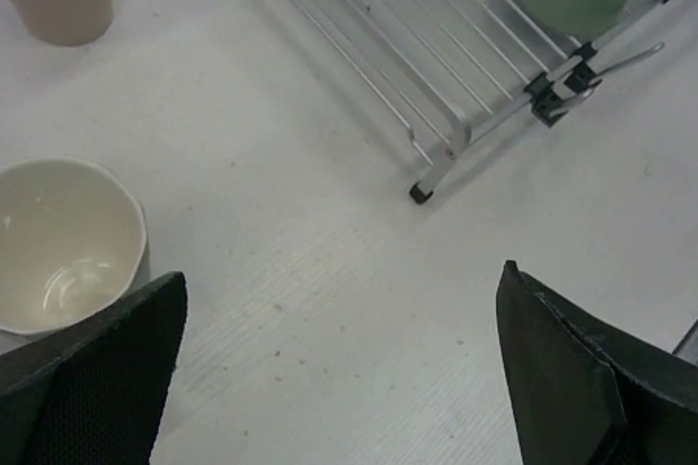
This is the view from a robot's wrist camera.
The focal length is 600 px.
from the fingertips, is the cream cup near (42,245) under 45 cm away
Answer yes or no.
Yes

